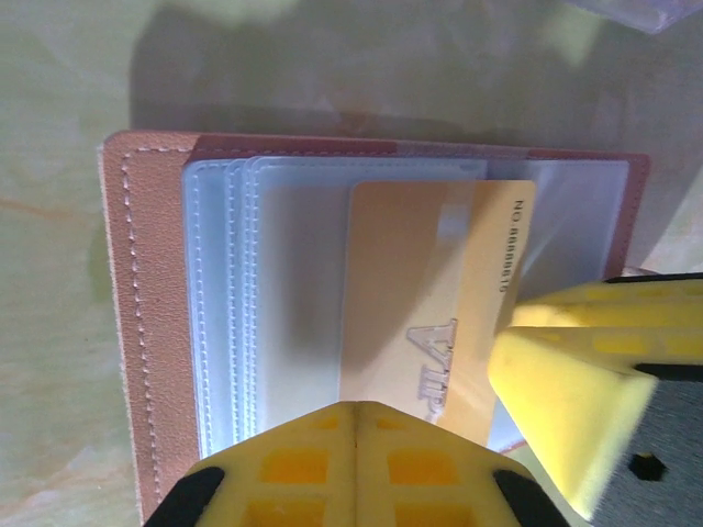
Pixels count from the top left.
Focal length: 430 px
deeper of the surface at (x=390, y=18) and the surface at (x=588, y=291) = the surface at (x=588, y=291)
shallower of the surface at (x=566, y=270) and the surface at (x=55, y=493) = the surface at (x=55, y=493)
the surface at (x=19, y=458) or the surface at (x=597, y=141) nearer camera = the surface at (x=19, y=458)
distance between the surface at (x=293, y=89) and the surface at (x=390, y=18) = 1.1 inches
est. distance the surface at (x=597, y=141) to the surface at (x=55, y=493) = 6.7 inches
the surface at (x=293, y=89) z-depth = 3.4 inches
